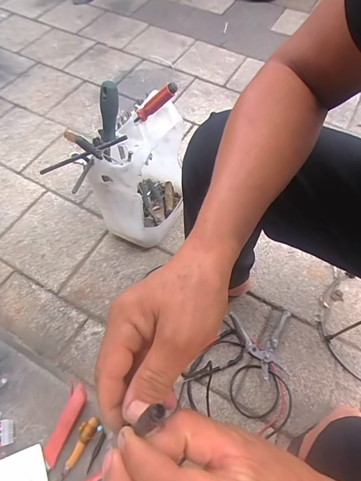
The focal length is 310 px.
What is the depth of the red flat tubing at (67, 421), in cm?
48.6
